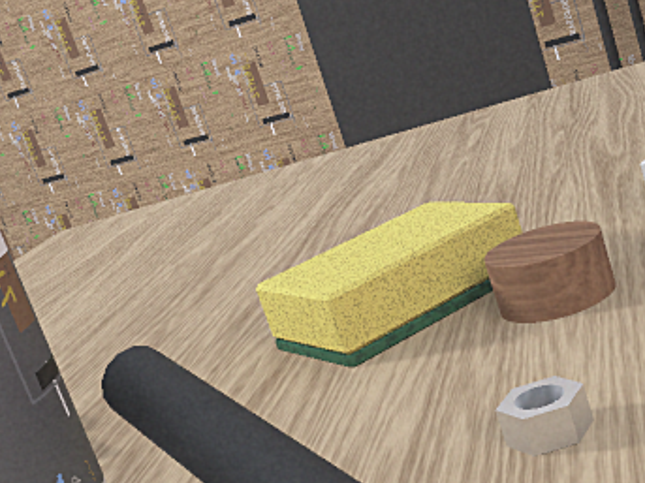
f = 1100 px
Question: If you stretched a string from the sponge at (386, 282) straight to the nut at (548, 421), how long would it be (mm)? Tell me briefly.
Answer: About 154 millimeters apart.

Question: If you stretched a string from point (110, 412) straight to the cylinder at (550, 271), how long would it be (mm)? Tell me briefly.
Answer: About 224 millimeters apart.

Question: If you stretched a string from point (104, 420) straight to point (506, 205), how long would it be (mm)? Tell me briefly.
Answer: About 215 millimeters apart.

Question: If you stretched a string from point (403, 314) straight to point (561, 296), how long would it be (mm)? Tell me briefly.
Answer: About 75 millimeters apart.

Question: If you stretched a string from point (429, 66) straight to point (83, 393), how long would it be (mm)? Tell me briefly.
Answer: About 2240 millimeters apart.

